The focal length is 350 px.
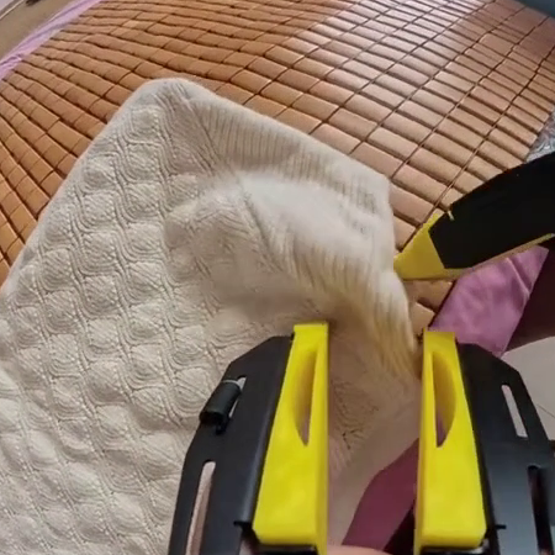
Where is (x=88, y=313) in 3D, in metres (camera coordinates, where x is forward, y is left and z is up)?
(0.239, 0.138, -0.022)

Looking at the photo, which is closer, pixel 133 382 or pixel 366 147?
pixel 133 382

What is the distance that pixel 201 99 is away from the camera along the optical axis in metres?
0.248

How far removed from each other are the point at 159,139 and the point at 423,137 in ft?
0.738

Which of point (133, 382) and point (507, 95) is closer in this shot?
point (133, 382)

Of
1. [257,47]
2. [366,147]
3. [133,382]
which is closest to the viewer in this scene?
[133,382]

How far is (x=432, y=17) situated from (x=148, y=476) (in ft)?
2.001

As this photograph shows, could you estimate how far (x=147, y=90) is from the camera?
0.834 feet

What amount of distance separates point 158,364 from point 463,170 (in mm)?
290

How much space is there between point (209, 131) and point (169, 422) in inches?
7.97

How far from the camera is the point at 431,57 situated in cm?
34.8

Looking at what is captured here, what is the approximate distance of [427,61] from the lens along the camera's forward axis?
0.345 meters

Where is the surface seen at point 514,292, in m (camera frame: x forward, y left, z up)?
(0.249, -0.200, -0.009)

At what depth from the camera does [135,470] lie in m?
0.205

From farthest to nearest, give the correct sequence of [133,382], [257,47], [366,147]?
[257,47]
[366,147]
[133,382]

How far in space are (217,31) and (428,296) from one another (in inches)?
18.42

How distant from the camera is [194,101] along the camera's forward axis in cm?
24.8

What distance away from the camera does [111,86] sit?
42.9cm

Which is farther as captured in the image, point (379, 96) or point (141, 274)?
point (379, 96)

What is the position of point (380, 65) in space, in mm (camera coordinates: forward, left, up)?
(348, -100, 243)

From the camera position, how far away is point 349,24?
0.399 metres

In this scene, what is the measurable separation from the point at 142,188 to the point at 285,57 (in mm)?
250

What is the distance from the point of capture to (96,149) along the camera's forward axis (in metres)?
0.246
